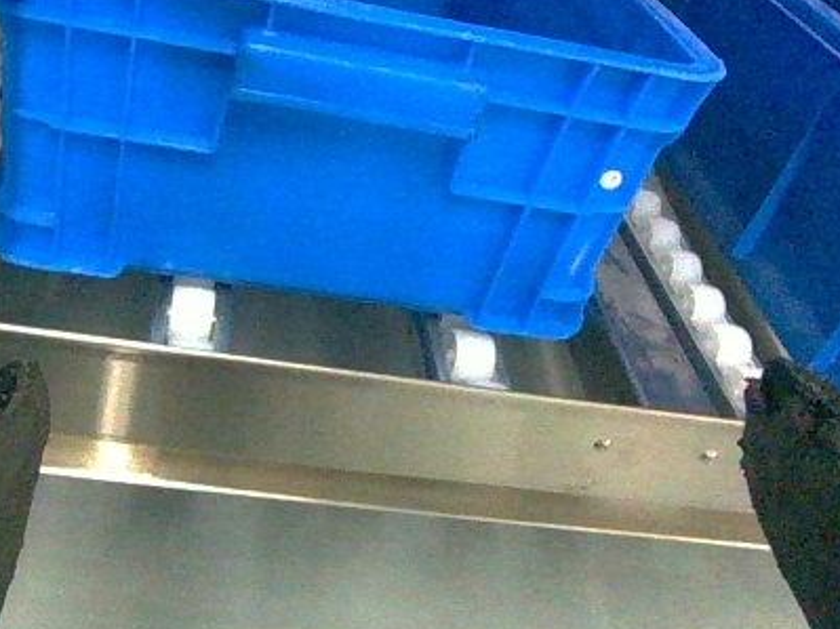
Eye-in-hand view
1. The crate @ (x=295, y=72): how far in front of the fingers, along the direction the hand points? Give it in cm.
23.8 centimeters.
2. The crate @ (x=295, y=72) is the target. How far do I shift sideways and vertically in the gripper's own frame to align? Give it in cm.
Left by 1.4 centimeters, down by 5.5 centimeters.
